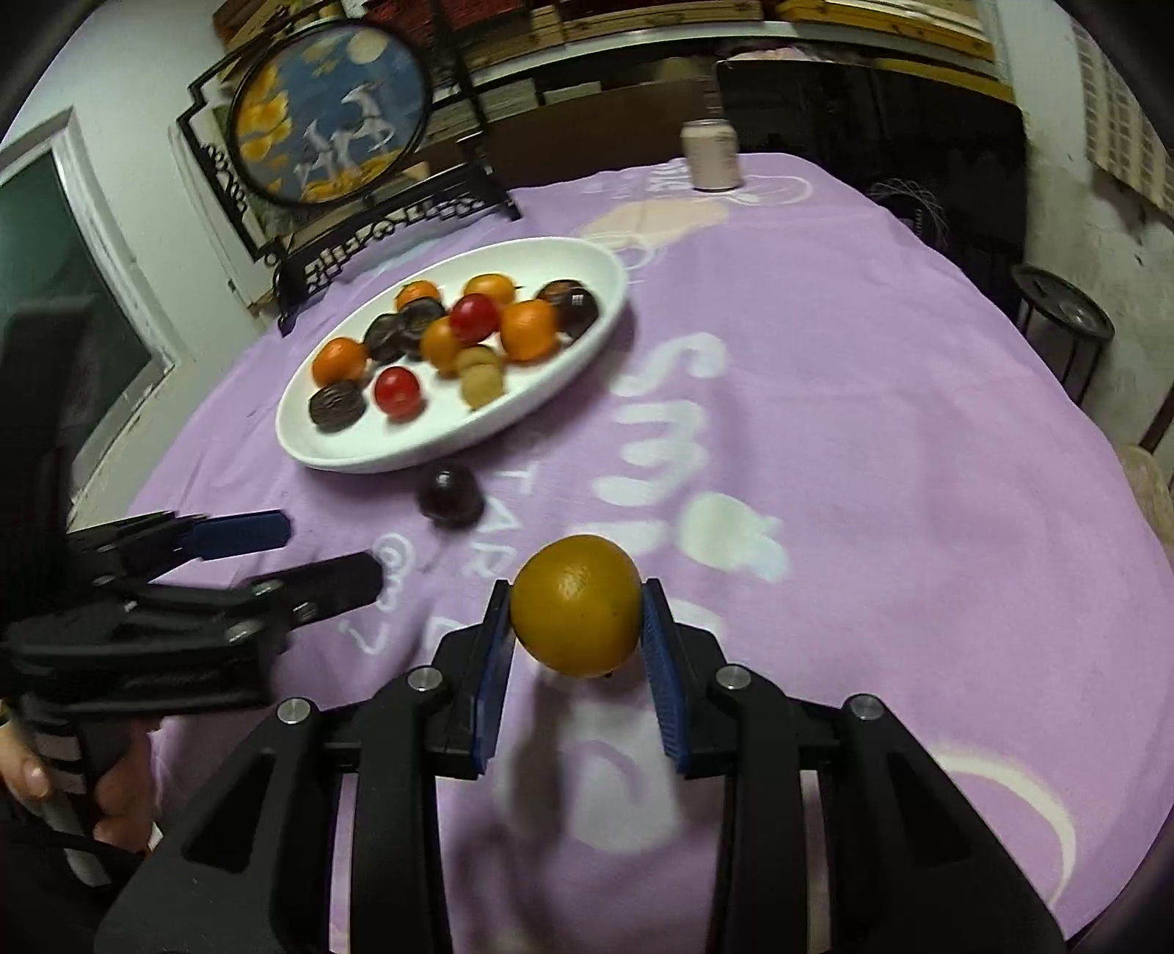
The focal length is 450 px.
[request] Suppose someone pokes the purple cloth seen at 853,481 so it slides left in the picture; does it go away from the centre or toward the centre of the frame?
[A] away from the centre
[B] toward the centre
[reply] B
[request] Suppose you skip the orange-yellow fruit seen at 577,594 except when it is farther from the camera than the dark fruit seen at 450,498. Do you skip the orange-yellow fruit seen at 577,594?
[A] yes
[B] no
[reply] A
